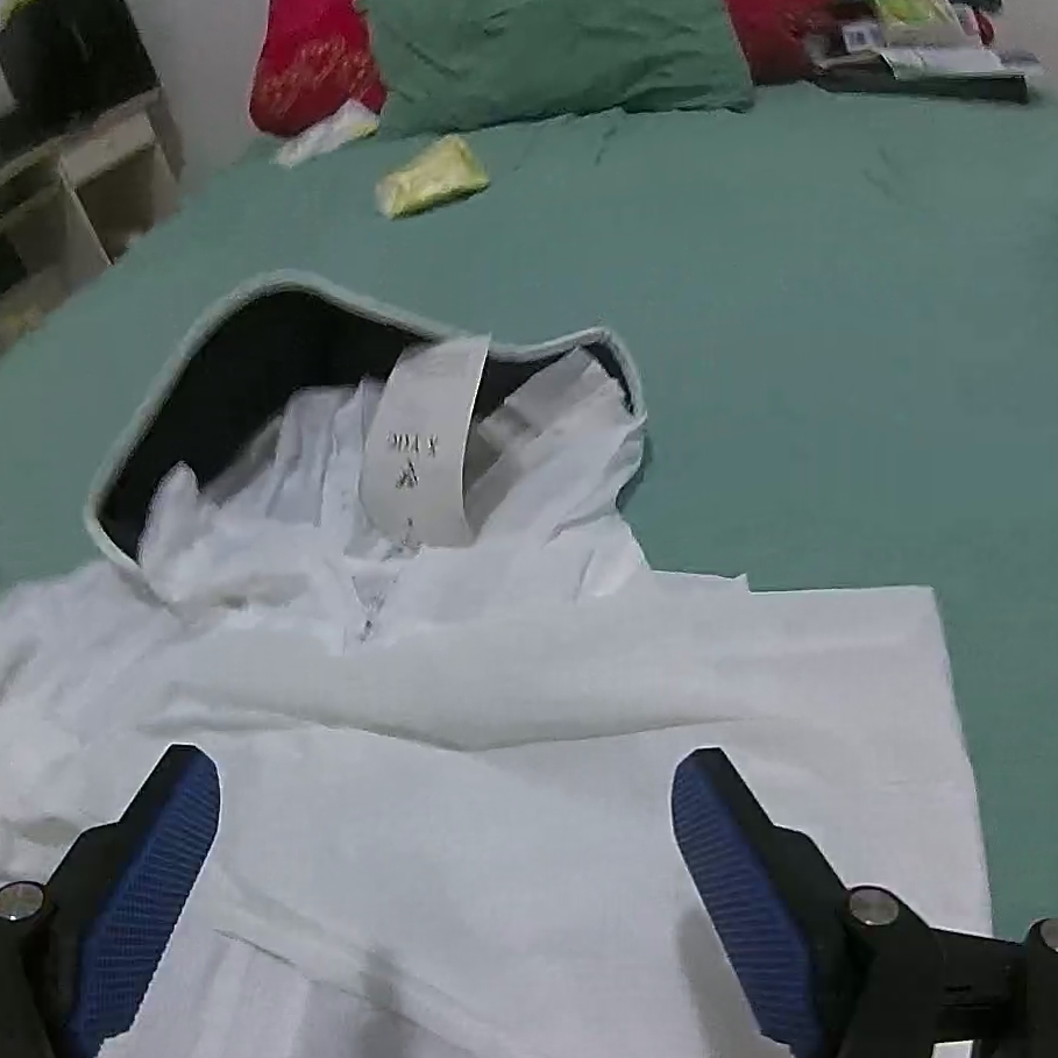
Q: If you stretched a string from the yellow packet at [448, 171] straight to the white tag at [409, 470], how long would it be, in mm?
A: Roughly 487 mm in a straight line.
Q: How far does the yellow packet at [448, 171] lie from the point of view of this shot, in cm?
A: It's roughly 62.6 cm from the lens.
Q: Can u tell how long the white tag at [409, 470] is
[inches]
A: It measures roughly 3.1 in.
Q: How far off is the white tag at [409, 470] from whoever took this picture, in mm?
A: Its depth is about 286 mm.
